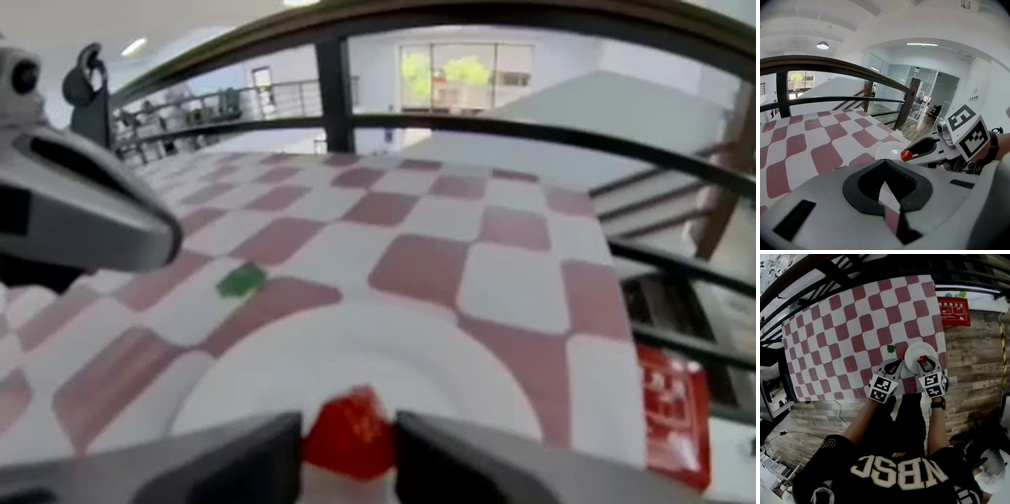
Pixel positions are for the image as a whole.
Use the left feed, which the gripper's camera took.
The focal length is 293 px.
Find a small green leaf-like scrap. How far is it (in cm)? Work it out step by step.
Position in the image: (242, 283)
Edge pixels: (221, 295), (261, 269)
Apparent size = sqrt((261 - 221)**2 + (295 - 269)**2) = 48 px
Real size ~ 4.2 cm
Depth = focal length * real size / apparent size = 293 * 4.2 / 48 = 25.6 cm
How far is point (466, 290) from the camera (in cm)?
21.5
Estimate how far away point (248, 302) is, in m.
0.225
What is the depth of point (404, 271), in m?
0.241
